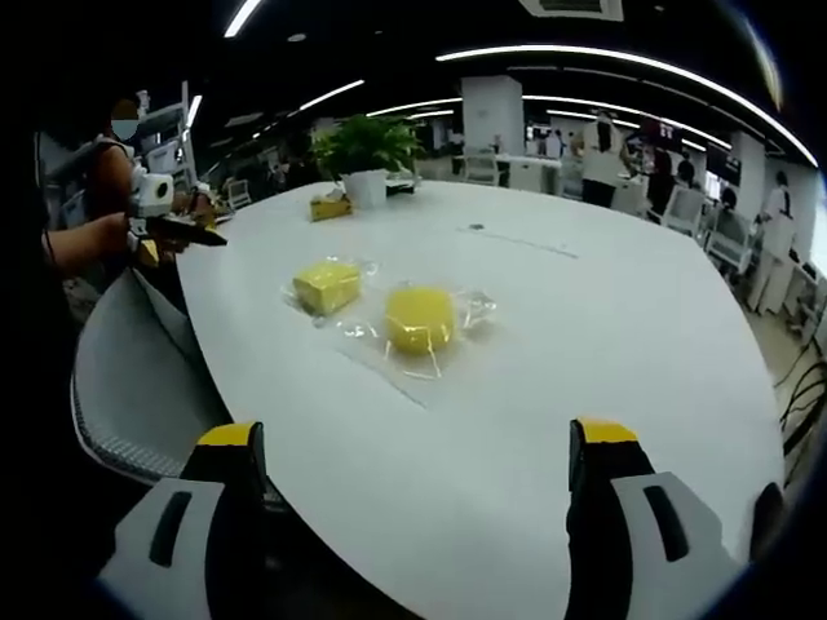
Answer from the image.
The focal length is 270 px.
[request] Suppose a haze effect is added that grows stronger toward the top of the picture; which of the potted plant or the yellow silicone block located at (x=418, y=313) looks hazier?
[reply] the potted plant
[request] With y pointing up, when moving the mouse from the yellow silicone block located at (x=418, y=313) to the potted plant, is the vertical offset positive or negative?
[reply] positive
